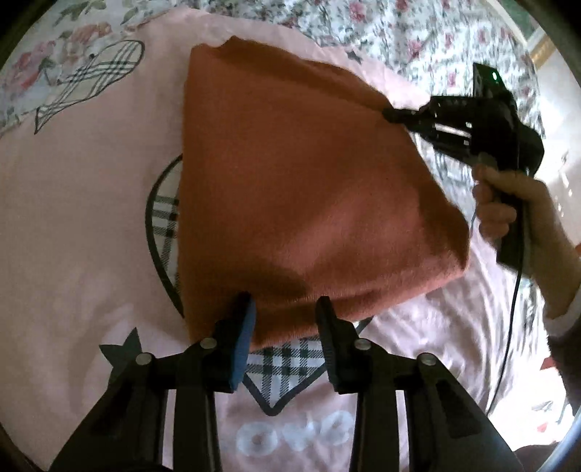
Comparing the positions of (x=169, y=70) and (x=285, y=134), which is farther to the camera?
(x=169, y=70)

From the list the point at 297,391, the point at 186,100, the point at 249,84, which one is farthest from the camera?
the point at 249,84

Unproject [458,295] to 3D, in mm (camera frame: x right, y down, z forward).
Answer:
(214, 65, 213)

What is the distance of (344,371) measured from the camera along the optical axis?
0.07 m

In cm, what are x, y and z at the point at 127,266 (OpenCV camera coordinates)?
(-10.4, 1.5, 11.8)

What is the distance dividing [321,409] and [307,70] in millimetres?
313

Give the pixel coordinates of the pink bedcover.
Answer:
(73, 218)

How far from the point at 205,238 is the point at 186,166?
0.05 metres

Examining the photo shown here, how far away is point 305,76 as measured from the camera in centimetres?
19.1

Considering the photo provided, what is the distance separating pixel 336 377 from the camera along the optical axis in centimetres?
6.8

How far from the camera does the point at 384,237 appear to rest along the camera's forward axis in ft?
0.52

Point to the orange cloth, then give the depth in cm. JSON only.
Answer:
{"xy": [290, 182], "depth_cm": 14.6}

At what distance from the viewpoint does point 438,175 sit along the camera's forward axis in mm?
308

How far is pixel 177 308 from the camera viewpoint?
122 mm

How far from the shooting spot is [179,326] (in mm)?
118

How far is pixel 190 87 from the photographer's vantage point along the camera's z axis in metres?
0.15

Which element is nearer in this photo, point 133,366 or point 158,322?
point 133,366

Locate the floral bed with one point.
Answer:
[418, 33]

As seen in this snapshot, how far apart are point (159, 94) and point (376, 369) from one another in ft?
0.94

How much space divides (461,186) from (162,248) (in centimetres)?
46.5
